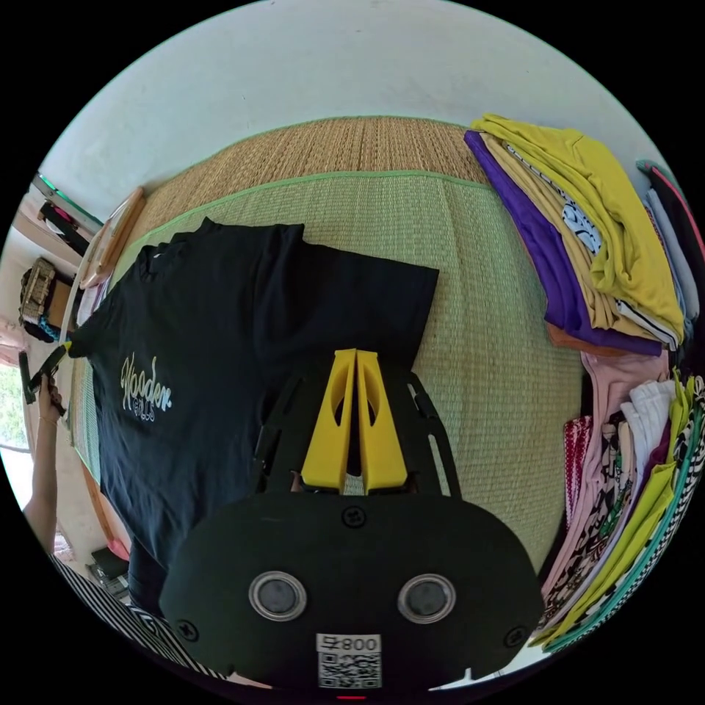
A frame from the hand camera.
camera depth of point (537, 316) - 17.6cm
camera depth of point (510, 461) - 16.7cm
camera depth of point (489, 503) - 16.3cm
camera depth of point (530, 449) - 16.5cm
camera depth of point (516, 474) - 16.4cm
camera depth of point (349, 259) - 20.7cm
